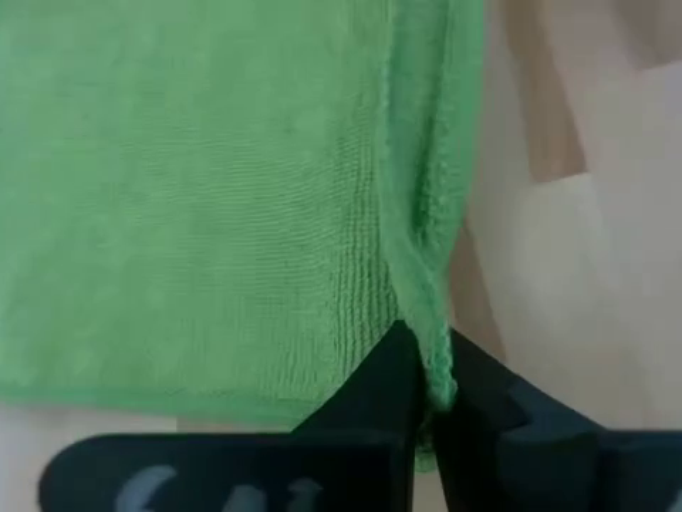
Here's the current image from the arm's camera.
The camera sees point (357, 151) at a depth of 138 mm.
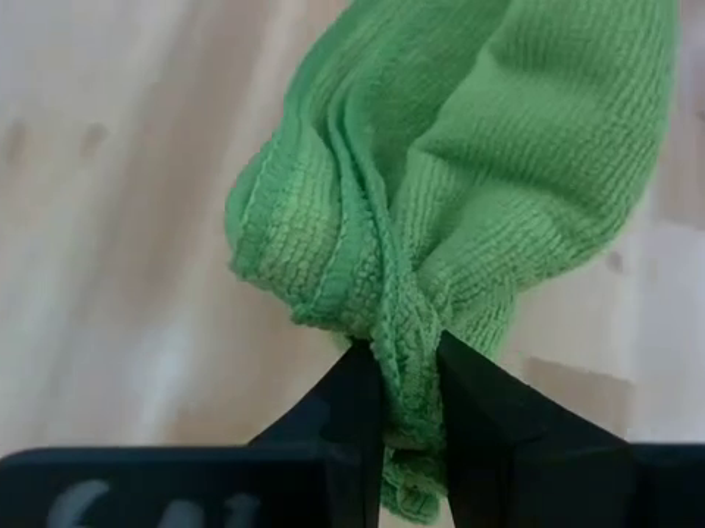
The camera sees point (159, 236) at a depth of 179 mm.
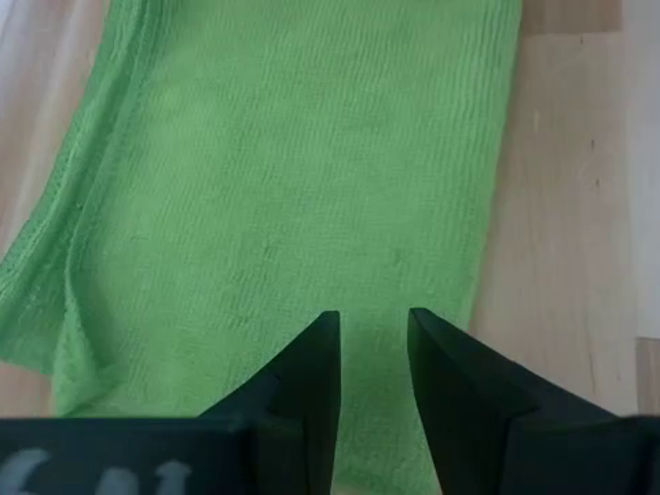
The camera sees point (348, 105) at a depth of 156 mm.
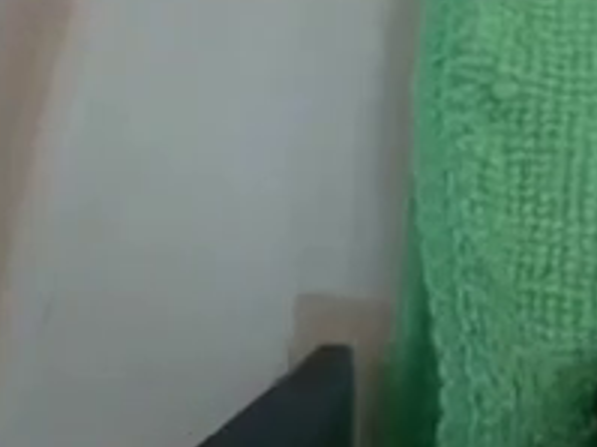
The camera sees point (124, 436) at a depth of 114 mm.
